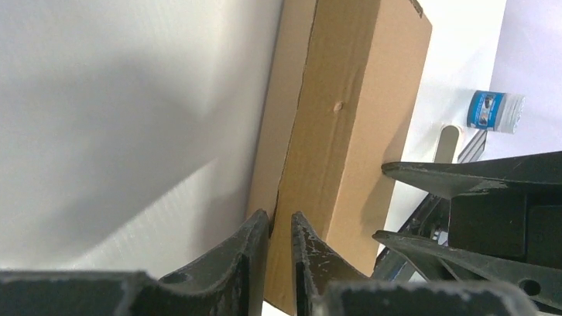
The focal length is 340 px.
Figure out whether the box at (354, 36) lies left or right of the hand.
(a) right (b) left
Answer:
(a) right
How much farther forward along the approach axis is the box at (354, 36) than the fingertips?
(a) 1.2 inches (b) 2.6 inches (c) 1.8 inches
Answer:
(b) 2.6 inches
